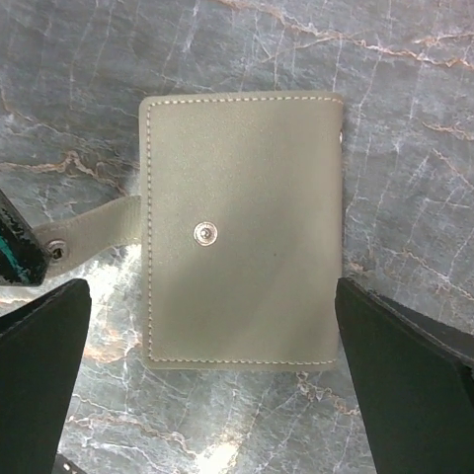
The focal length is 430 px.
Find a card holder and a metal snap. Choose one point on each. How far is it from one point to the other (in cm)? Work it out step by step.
Card holder: pixel (234, 217), depth ~ 17.2 cm
Metal snap: pixel (204, 232), depth ~ 17.3 cm
Offset across the image ~ 1.3 cm
Depth offset = 17.3 - 17.2 = 0.1 cm
Total distance = sqrt(offset across the image**2 + depth offset**2) = sqrt(1.3**2 + 0.1**2) = 1.3 cm
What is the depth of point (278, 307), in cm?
17.1
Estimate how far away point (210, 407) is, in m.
0.181
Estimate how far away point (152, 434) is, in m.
0.184
